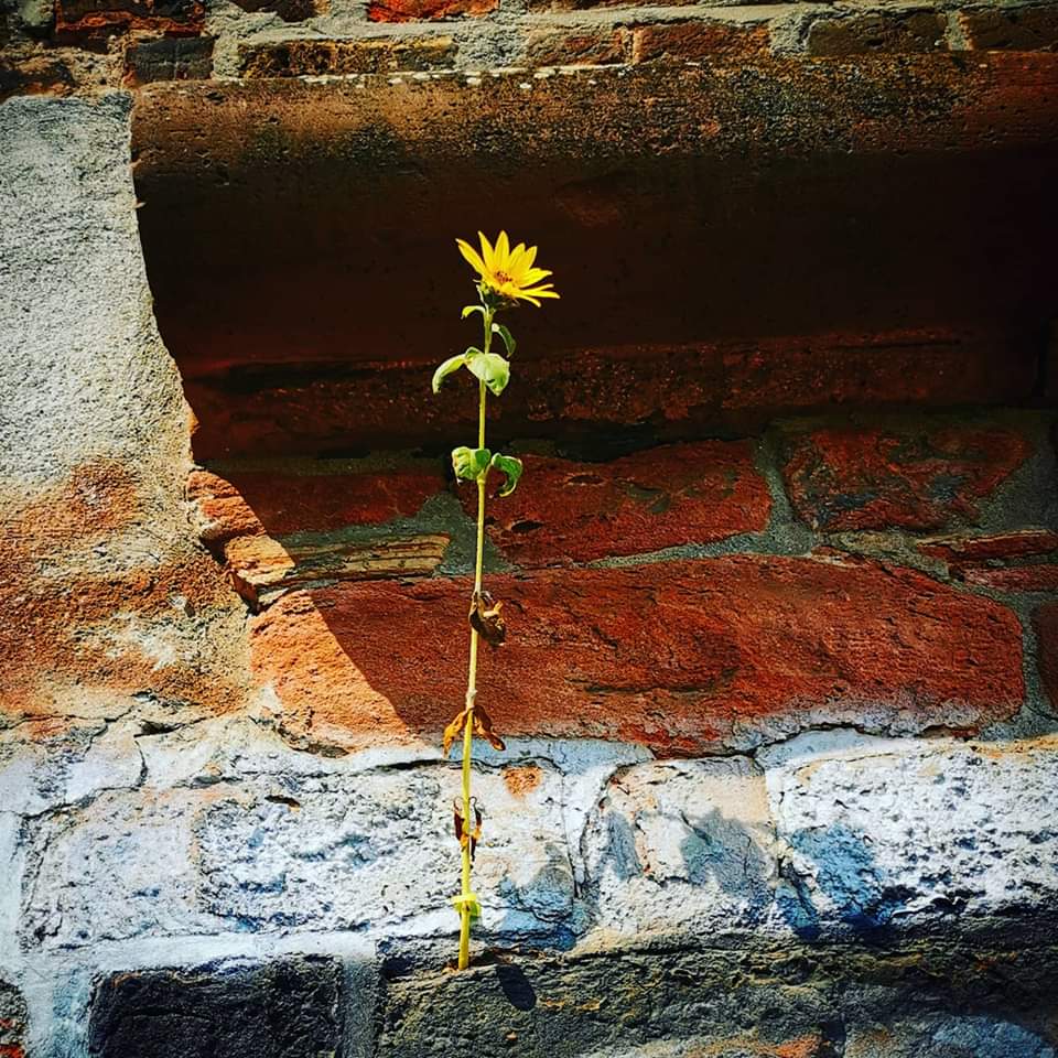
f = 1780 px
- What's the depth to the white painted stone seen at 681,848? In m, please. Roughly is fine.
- Roughly 1.25m from the viewpoint.
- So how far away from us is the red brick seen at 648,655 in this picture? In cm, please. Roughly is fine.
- 134cm from the camera.
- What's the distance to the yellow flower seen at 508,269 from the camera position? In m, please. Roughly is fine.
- Depth: 1.25m.
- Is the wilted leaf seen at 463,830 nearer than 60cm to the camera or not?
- No.
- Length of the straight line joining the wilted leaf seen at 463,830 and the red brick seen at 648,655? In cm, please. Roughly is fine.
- They're about 23cm apart.
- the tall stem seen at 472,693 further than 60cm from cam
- Yes.
